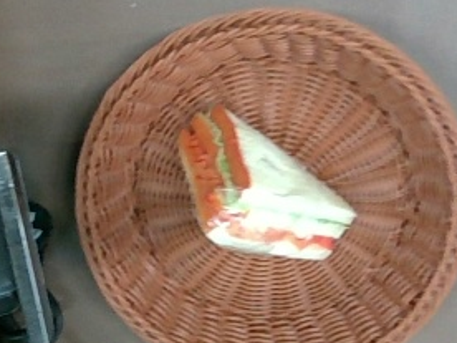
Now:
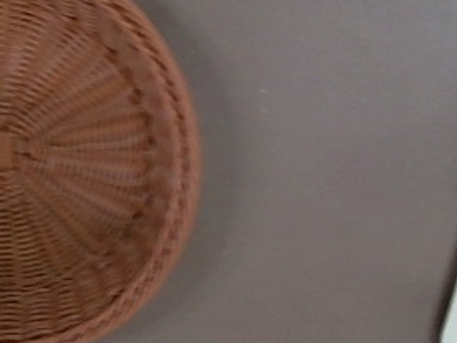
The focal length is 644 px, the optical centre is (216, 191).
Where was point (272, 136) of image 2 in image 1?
out of view
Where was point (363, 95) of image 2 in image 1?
out of view
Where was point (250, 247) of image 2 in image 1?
out of view
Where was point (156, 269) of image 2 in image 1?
[448, 269]
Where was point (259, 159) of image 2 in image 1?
out of view
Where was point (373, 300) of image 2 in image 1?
out of view
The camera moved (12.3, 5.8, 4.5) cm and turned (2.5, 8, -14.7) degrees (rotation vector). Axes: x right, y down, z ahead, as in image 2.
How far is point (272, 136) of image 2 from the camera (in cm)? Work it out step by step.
In image 1: out of view, so can't triangulate
Estimated depth ≈ 48.0 cm
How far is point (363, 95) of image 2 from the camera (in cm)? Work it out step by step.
In image 1: out of view, so can't triangulate
Estimated depth ≈ 47.3 cm
